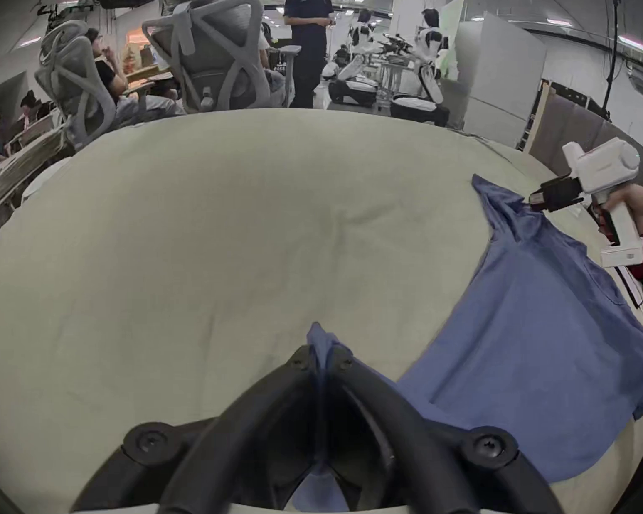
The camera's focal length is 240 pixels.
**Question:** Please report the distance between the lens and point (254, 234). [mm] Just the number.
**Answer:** 253

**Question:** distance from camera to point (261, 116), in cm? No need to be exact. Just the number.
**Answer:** 62

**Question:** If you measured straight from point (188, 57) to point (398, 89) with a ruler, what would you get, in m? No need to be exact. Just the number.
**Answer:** 3.09

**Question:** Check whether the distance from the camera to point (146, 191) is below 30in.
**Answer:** Yes

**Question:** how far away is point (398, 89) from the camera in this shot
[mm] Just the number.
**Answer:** 2691

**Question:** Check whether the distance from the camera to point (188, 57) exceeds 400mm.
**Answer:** Yes

